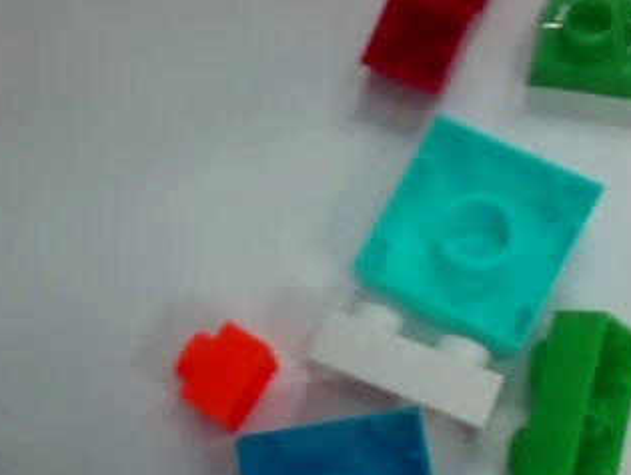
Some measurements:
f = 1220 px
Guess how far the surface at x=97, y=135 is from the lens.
0.235 m
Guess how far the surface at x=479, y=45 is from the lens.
0.237 m
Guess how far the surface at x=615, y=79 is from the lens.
0.227 m
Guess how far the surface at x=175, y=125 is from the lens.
0.235 m
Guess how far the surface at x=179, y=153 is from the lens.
0.233 m
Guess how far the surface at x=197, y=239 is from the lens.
0.228 m
